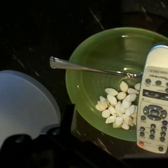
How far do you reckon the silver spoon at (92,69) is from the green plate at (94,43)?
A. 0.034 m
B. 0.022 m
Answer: A
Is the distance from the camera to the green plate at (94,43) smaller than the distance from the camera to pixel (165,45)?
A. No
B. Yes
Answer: A
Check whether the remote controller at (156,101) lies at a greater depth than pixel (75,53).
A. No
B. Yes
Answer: A
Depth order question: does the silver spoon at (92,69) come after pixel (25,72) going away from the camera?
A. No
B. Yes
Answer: A
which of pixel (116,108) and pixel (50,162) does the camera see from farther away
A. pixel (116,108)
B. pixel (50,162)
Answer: A
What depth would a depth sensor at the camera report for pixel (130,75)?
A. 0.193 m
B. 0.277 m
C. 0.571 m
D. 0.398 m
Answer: B
